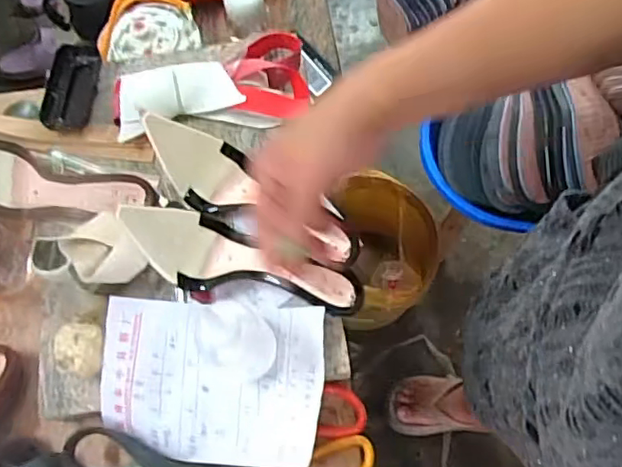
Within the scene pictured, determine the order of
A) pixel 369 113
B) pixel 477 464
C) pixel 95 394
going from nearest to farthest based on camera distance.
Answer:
pixel 369 113
pixel 95 394
pixel 477 464

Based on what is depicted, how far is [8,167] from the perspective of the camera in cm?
60.3

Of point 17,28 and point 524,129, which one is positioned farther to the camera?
point 17,28

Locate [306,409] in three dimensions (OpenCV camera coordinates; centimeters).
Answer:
(-0.4, 16.1, 52.9)

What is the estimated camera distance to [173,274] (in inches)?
20.92

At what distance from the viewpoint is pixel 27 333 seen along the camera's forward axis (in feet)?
2.054

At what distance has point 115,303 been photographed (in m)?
0.554

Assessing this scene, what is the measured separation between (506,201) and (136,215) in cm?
43.5

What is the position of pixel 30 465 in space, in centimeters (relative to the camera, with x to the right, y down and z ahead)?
(-26.2, 21.6, 54.0)

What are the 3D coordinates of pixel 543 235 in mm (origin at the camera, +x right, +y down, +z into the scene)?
(201, 2, 500)

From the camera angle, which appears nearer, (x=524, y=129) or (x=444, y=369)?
(x=524, y=129)

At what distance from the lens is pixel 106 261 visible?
1.785ft

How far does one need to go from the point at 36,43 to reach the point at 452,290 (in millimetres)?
1279

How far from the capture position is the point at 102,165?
0.627 m

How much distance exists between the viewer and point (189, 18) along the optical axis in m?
0.850

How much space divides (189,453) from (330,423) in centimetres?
14.0

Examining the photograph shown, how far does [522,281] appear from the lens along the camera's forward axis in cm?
51.6

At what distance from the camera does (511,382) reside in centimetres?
48.2

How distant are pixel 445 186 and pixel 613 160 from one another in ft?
0.927

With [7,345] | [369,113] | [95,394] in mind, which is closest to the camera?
[369,113]

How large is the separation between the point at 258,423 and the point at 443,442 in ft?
2.674

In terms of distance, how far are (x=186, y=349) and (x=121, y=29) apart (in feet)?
1.682

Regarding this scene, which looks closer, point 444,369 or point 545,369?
point 545,369
